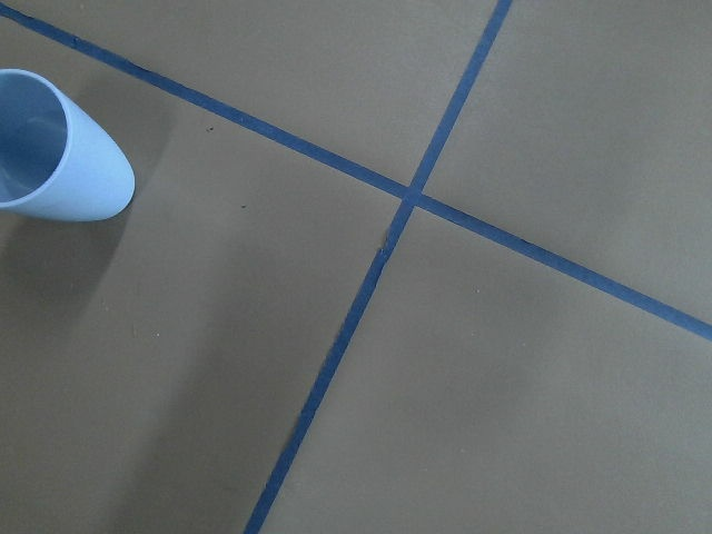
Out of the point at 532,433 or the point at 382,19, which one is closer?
the point at 532,433

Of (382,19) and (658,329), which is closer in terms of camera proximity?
(658,329)

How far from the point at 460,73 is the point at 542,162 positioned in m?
0.091

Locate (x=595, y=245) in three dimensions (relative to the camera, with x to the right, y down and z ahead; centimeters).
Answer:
(17.2, -1.4, 37.1)

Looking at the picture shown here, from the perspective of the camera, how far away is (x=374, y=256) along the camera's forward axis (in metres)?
0.374

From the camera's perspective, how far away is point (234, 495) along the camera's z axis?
1.183ft

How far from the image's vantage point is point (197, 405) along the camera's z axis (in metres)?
0.367

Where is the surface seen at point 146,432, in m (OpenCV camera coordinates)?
(-0.150, 0.119, 0.366)

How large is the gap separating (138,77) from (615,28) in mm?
364

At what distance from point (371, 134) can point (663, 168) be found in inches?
8.49

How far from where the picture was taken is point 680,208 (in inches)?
14.66

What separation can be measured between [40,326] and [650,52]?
49.5 cm

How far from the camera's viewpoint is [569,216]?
0.374 metres

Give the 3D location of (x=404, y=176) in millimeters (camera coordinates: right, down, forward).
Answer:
(35, -66, 380)

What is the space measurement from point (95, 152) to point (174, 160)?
0.078 metres

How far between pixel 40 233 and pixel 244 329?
17.0 cm

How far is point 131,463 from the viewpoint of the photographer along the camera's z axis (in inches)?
14.34

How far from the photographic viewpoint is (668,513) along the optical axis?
352mm

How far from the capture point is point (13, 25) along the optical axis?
39.9cm

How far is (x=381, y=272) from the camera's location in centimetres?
37.3
